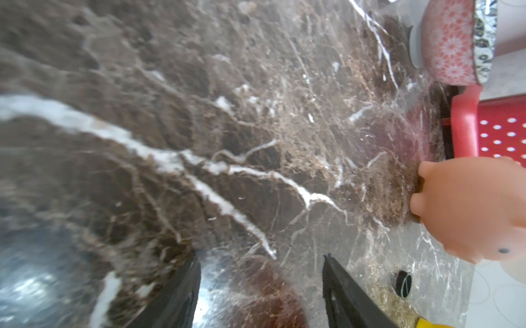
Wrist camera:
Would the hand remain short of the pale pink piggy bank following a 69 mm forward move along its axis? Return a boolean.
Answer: True
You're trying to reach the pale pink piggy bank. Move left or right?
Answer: Right for the pale pink piggy bank.
